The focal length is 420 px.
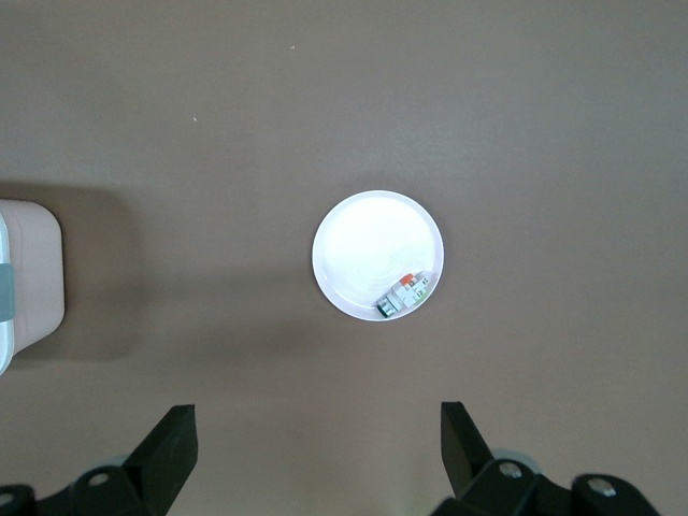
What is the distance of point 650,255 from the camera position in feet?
1.966

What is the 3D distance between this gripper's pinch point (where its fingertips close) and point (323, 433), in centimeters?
51.8

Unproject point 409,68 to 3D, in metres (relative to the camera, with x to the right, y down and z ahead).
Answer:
(0.086, -0.263, 0.568)

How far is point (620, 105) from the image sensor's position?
1.878ft

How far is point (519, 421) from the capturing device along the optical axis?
63.3cm

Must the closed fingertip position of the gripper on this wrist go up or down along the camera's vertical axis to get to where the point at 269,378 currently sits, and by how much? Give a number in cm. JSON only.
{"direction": "down", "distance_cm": 12.0}

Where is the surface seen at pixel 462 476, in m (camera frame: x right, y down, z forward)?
(0.034, 0.064, 0.122)

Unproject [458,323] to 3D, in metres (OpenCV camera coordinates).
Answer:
(0.165, 0.094, 0.614)

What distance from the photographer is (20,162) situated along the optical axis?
58.6 centimetres

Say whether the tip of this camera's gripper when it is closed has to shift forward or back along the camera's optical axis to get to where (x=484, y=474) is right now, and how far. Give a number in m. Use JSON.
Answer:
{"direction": "back", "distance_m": 0.059}

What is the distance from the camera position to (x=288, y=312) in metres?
0.613

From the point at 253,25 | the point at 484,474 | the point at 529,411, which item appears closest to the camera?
the point at 484,474

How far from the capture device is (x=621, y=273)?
0.603 meters

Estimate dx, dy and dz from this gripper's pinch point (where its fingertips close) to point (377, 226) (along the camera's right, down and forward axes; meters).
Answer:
(0.056, -0.107, 0.430)

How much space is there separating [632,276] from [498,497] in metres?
0.640

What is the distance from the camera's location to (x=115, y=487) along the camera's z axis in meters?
0.100

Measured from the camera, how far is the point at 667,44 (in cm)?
56.2

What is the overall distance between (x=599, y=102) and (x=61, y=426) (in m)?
0.926

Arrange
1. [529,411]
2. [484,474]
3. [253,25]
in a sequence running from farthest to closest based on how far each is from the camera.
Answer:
1. [529,411]
2. [253,25]
3. [484,474]

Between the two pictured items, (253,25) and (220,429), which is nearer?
(253,25)

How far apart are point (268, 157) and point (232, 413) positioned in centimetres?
38.7

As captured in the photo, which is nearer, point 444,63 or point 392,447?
point 444,63

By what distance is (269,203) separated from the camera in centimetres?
59.3

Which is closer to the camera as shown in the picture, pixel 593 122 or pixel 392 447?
pixel 593 122

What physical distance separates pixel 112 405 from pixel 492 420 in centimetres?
58.4

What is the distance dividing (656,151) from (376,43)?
420mm

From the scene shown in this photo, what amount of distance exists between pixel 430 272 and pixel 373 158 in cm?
18.0
